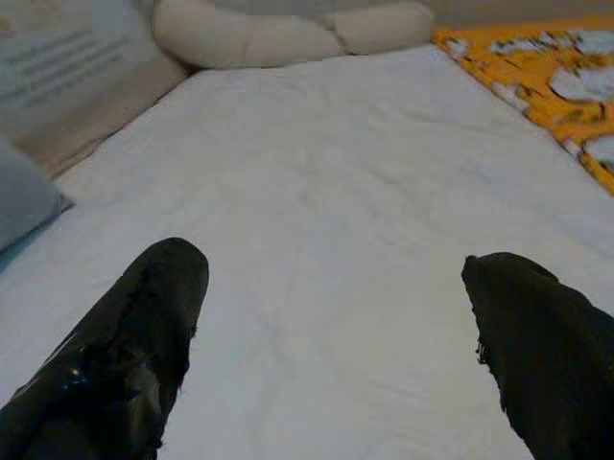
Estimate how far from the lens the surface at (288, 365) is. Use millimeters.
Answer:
279
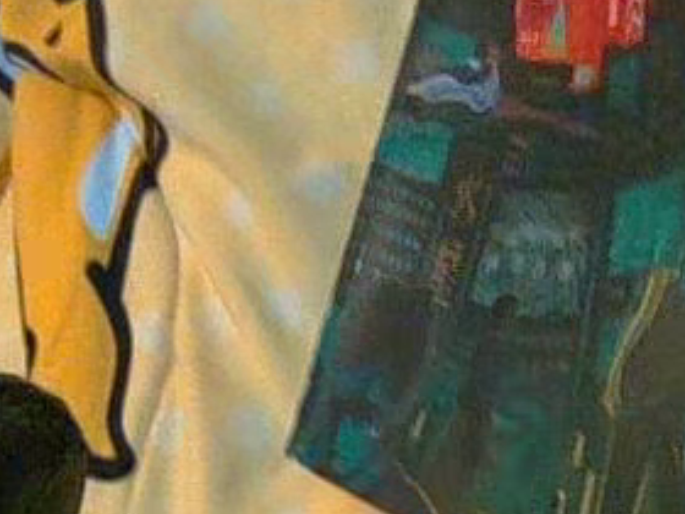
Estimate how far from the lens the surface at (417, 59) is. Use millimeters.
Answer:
212
